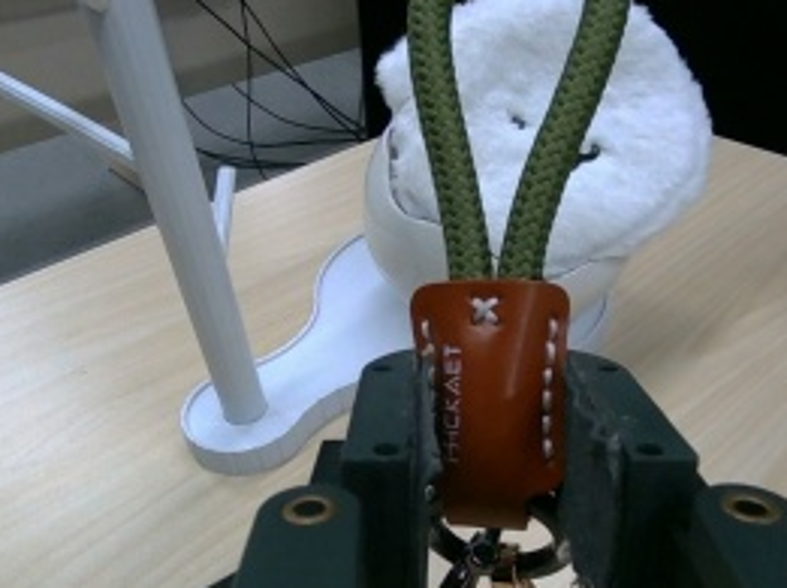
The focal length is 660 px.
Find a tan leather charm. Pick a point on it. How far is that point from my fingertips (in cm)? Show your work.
Where the fingertips would meet: pixel (493, 402), depth: about 11.4 cm
Tan leather charm: pixel (486, 324), depth: about 9.5 cm
Forward = object depth - fingertip depth = 9.5 - 11.4 = -1.9 cm
Right of the fingertips: about -0.2 cm
Down from the fingertips: about -1.3 cm
Straight-line distance = sqrt(forward^2 + right^2 + down^2) = sqrt((-1.9)^2 + (-0.2)^2 + (-1.3)^2) = 2.3 cm
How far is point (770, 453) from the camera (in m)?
0.296
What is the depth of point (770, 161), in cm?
52.0
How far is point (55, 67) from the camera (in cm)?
133.0
